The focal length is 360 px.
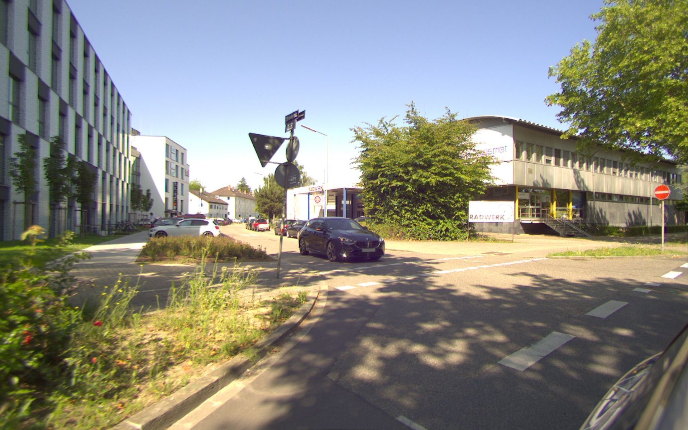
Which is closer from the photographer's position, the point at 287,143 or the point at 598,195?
the point at 287,143

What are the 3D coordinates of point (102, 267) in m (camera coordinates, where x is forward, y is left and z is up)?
(8.81, 5.87, -1.34)

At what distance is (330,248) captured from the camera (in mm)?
11589

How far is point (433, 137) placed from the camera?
70.9 ft

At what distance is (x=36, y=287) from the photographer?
6.34 m

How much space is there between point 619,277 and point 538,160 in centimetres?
2385

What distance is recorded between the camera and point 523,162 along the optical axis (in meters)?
28.6

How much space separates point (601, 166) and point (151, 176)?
76682mm

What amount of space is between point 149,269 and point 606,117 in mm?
23916

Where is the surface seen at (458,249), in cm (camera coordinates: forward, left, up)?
(1646, -550, -170)

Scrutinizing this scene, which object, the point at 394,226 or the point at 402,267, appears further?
the point at 394,226

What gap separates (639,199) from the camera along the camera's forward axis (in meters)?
42.9

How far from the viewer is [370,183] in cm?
2414

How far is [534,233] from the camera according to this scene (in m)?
29.5

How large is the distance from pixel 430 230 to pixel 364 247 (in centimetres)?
1192

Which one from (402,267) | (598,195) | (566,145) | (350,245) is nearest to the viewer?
(402,267)

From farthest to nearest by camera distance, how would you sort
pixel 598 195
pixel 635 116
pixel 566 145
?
1. pixel 598 195
2. pixel 566 145
3. pixel 635 116

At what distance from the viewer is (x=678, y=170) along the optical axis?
158 ft

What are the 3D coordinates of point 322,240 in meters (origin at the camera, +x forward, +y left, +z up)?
(12.10, 0.56, -0.97)

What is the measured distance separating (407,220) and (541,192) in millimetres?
16342

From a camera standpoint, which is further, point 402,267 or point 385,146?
point 385,146

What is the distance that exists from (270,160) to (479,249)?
11.7 meters

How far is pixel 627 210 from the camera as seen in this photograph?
40.2 meters
